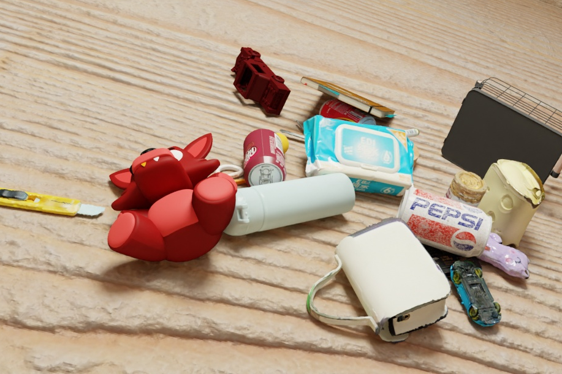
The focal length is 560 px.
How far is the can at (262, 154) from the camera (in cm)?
88.4
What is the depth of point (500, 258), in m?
0.895
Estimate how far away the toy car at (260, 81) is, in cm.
109.7
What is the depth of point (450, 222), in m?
0.823
